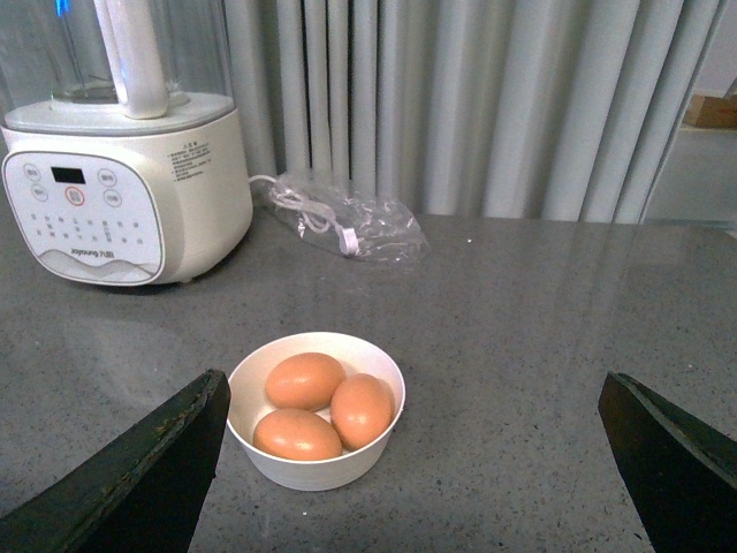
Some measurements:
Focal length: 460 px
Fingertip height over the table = 19.0 centimeters
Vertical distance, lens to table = 26.0 centimeters
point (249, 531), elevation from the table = 0.0 centimeters
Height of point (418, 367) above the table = 0.0 centimeters
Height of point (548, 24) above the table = 25.4 centimeters
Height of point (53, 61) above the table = 21.9 centimeters
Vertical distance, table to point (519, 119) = 13.9 centimeters
